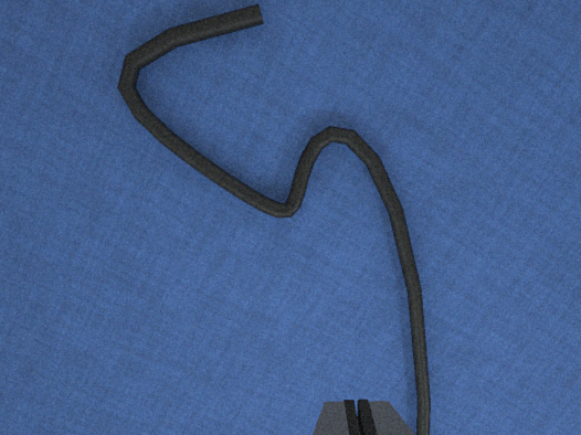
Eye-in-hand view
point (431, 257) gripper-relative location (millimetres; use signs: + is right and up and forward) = +37, +16, +71
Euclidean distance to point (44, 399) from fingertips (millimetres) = 147
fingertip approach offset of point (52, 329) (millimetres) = 69
